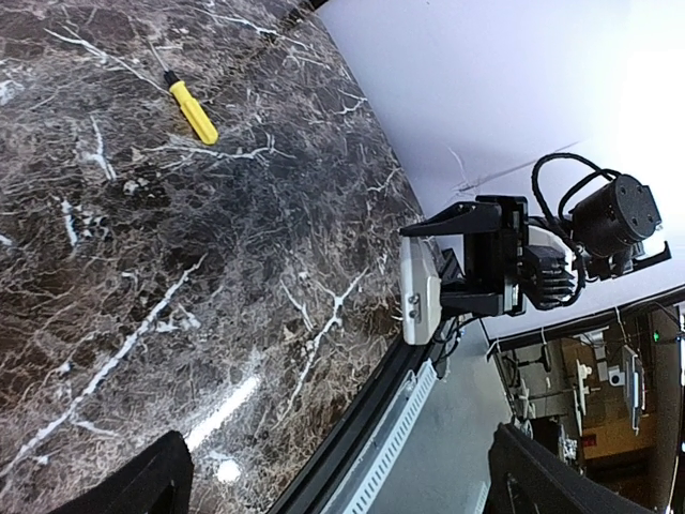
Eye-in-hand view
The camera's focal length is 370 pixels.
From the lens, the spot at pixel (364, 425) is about 44.4 centimeters away.
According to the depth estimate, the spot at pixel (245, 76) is 46.7 centimeters from the camera.
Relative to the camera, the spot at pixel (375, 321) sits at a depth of 53.1 centimeters.
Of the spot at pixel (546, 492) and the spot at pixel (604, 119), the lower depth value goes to the spot at pixel (546, 492).
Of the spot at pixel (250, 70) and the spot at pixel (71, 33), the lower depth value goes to the spot at pixel (71, 33).
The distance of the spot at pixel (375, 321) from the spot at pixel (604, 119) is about 64.3 centimeters.
